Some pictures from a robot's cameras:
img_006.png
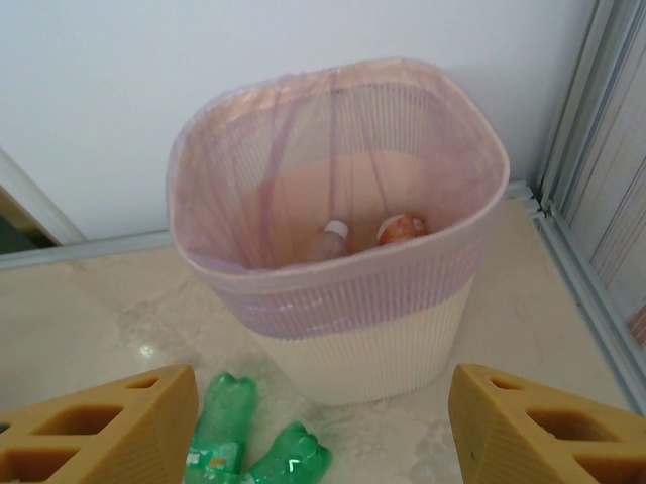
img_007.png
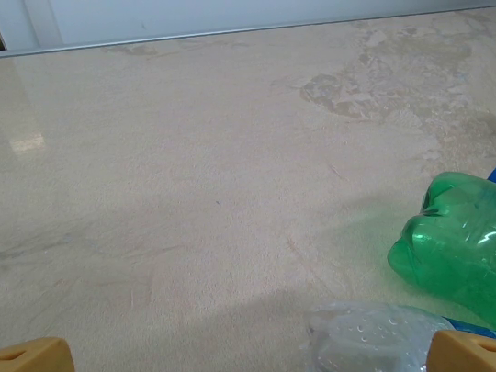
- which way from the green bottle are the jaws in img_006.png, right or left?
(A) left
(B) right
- B
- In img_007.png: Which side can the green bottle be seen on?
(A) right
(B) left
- A
